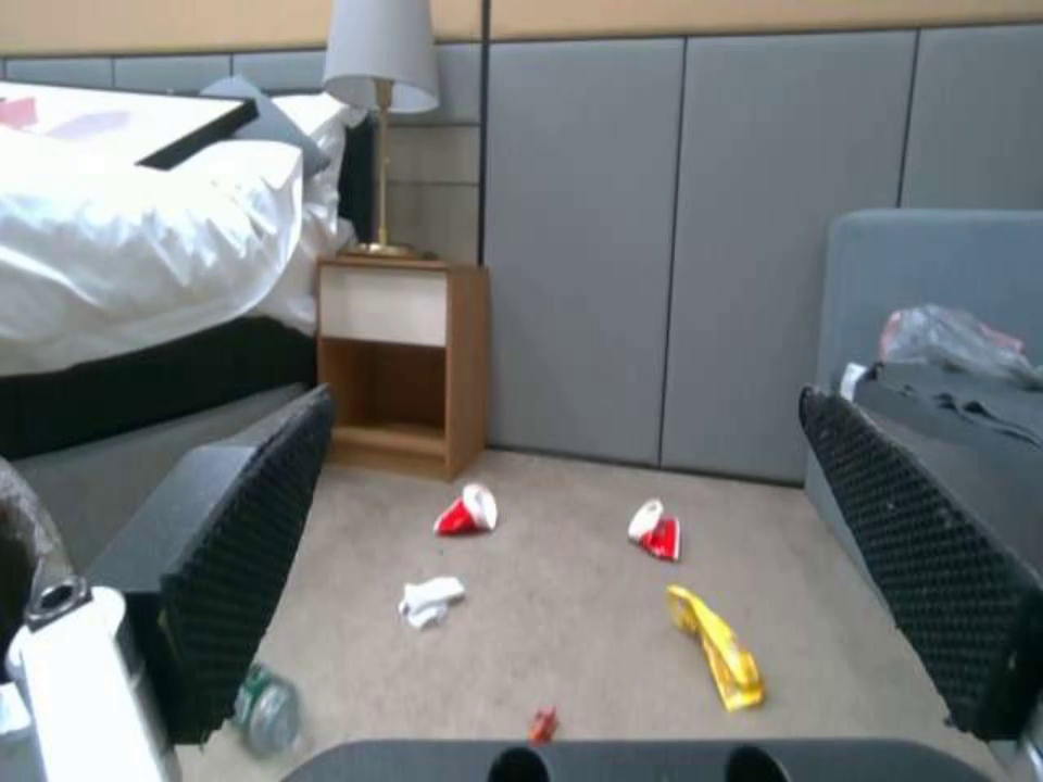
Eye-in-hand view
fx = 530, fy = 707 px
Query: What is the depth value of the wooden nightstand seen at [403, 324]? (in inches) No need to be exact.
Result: Estimated at 55 in.
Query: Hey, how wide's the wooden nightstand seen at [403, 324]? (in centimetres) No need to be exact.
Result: Approximately 50 cm.
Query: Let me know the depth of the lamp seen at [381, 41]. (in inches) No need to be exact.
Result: 53 in or so.
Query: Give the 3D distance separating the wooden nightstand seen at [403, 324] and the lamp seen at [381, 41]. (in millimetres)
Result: Around 542 mm.
